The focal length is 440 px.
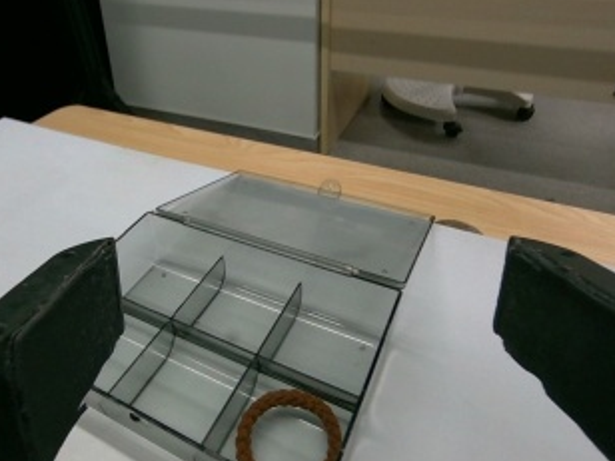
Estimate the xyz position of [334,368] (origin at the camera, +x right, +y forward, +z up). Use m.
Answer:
(0.015, 0.256, -0.080)

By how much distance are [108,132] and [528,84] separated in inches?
45.39

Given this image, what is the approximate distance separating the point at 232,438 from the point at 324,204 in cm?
20.0

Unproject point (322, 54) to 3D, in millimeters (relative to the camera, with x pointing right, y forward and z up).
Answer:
(44, 1362, 551)

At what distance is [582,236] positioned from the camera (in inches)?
14.92

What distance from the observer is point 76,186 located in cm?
40.2

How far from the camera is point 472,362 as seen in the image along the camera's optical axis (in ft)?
0.865

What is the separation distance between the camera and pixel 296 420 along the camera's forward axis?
23.2cm

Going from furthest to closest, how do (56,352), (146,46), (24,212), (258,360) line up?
1. (146,46)
2. (24,212)
3. (258,360)
4. (56,352)

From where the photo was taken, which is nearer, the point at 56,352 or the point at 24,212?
the point at 56,352

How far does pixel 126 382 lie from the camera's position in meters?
0.228

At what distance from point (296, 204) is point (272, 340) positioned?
0.140 metres

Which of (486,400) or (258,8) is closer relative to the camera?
(486,400)

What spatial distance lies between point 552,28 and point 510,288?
1.308 m

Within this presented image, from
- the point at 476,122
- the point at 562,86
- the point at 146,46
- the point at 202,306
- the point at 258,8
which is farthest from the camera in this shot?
the point at 476,122

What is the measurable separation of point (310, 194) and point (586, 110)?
1.956 meters

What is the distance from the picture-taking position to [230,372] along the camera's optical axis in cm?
24.9

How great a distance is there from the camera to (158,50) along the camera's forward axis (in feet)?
5.044

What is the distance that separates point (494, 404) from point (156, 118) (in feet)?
5.686

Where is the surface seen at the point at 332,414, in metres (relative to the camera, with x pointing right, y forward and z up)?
(0.012, 0.225, -0.094)

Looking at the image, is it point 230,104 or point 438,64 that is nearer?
point 438,64

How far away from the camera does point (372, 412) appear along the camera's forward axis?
0.239 meters

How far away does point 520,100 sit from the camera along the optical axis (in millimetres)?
1788
